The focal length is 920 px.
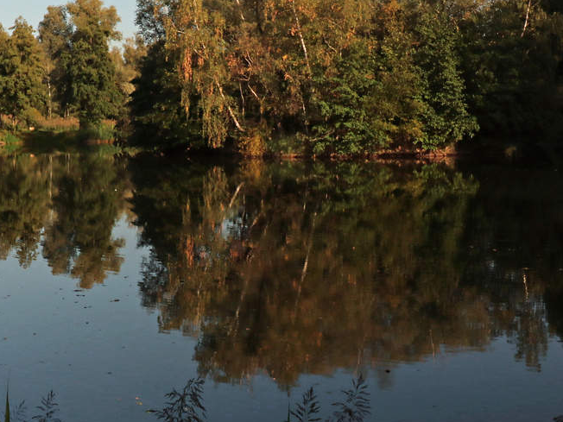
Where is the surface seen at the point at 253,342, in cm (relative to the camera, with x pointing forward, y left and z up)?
(1064, 33, -150)

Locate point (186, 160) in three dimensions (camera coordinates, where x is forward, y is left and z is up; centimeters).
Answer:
(4997, 521, 273)

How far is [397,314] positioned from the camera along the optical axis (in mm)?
12236

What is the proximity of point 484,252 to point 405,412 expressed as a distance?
9.87 m

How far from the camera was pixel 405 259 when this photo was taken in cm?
1662

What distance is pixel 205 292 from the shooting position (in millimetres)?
13572

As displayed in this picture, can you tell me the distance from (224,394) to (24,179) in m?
28.6

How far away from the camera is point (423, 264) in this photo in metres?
16.1

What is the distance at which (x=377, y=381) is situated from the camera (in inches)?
361

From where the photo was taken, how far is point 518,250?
18003 mm

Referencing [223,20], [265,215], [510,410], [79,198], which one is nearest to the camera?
[510,410]

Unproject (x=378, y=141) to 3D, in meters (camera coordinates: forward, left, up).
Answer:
(48.98, -4.94, 3.60)

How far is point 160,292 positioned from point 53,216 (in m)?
10.9

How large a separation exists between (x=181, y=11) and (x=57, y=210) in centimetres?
2209

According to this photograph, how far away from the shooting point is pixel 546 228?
2141 centimetres

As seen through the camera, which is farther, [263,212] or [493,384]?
[263,212]

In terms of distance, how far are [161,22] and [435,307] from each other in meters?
44.5

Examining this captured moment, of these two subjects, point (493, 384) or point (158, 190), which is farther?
point (158, 190)

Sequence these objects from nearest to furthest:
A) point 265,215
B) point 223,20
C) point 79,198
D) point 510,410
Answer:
point 510,410 → point 265,215 → point 79,198 → point 223,20

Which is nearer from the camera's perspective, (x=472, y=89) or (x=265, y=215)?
(x=265, y=215)

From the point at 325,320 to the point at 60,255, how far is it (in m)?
7.49

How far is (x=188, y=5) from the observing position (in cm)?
4487

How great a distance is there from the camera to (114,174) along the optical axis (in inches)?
1535
